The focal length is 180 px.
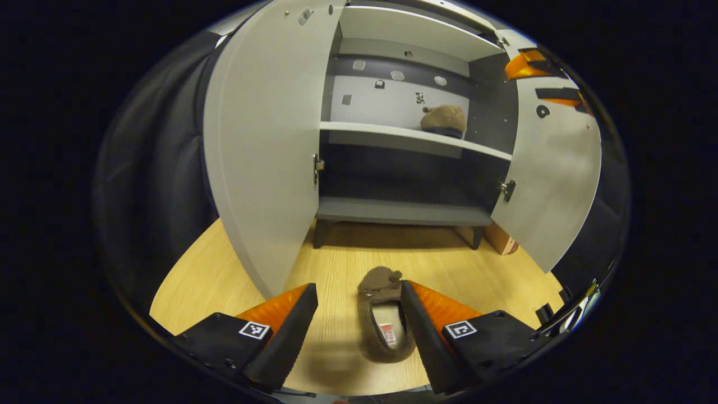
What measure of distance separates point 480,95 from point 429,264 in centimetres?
65.3

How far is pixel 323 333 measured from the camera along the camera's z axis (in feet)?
0.751

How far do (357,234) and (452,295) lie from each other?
314 mm

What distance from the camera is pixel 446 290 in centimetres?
32.2

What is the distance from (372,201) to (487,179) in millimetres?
378

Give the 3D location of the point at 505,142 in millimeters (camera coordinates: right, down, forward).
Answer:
(419, -202, 352)

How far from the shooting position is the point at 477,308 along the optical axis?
0.265 metres

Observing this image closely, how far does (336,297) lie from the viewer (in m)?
0.306

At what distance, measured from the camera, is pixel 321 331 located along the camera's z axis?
0.230 meters

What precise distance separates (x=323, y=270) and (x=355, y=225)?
20.5cm

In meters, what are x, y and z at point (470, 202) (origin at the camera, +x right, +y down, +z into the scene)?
(0.336, -0.006, 0.462)

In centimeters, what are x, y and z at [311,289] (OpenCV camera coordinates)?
(-3.9, 8.2, 13.2)

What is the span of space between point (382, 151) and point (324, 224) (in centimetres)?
40.5

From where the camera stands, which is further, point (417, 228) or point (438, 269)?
point (417, 228)

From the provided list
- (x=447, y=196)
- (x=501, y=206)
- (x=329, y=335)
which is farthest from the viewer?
(x=447, y=196)

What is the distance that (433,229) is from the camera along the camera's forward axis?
0.544 m

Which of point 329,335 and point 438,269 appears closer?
point 329,335

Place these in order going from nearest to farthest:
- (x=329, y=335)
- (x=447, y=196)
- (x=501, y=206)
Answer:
(x=329, y=335)
(x=501, y=206)
(x=447, y=196)

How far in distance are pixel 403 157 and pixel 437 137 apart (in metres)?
0.369

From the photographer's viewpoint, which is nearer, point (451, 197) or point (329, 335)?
point (329, 335)

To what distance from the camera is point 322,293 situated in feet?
1.018

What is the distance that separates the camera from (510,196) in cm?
32.8

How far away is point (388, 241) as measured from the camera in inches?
18.93
